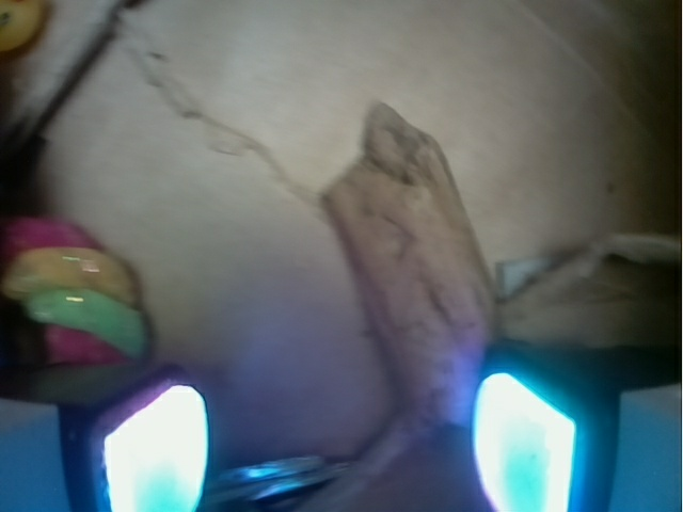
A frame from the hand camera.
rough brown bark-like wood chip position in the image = (411, 276)
